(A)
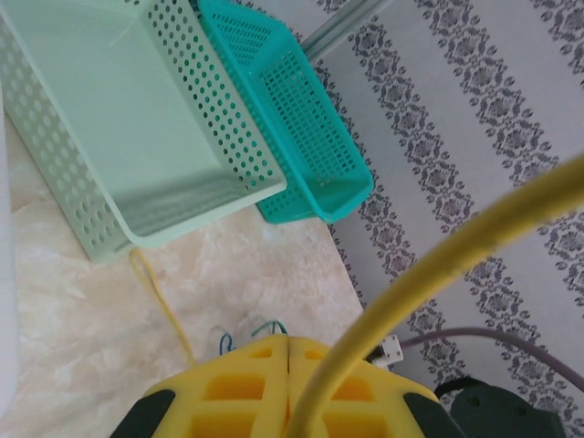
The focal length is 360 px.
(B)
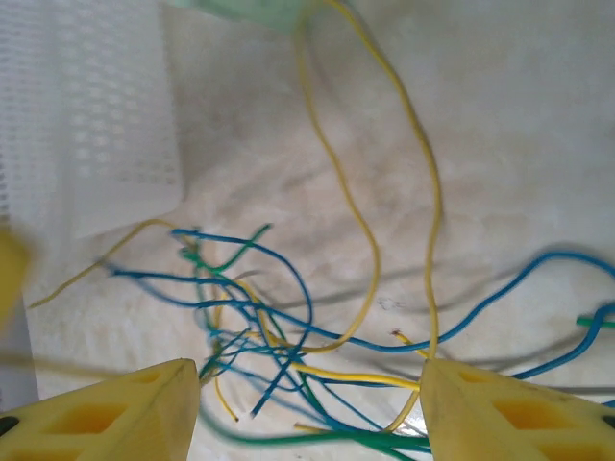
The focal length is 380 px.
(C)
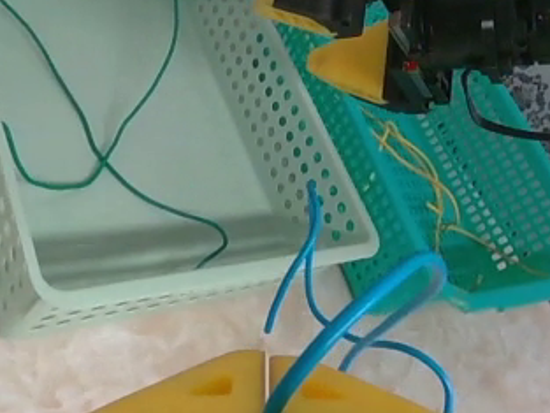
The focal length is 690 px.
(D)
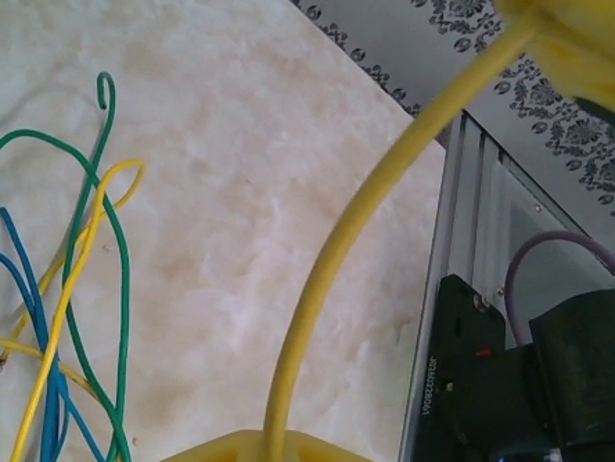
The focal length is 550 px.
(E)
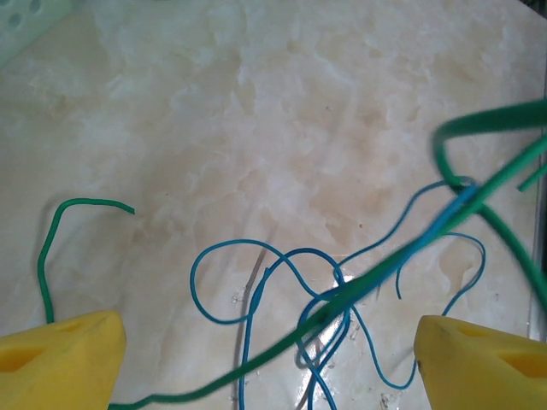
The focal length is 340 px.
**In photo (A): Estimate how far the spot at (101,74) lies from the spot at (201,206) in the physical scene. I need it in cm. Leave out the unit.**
19.3

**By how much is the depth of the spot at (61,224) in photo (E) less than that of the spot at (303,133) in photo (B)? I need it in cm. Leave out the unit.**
5.4

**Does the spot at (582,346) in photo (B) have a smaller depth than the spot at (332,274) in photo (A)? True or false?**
True.

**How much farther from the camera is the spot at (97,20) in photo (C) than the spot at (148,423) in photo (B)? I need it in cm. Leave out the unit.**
49.1

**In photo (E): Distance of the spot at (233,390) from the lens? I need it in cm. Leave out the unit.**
18.0

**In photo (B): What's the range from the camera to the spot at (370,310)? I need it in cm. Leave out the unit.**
21.0

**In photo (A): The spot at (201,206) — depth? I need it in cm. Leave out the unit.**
45.0

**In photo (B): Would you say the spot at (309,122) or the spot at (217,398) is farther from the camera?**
spot at (217,398)

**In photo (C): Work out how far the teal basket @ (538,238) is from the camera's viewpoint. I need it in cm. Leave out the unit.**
66.9

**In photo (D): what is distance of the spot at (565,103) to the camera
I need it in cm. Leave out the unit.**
53.7

